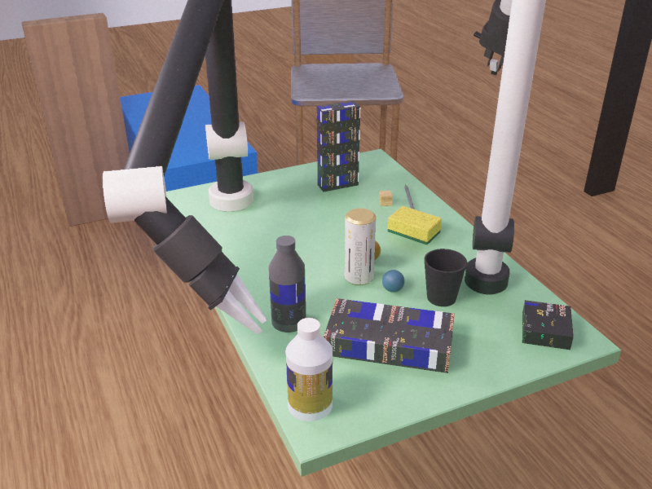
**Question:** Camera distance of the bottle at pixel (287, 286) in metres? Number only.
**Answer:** 1.12

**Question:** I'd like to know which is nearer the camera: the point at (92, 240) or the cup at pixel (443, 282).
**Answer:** cup at pixel (443, 282)

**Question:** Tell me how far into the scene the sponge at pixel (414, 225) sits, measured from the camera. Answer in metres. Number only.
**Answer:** 1.39

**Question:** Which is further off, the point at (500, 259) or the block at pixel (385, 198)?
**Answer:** block at pixel (385, 198)

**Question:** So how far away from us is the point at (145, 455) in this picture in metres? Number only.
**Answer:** 1.86

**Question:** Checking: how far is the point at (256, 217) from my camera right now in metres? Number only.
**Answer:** 1.48

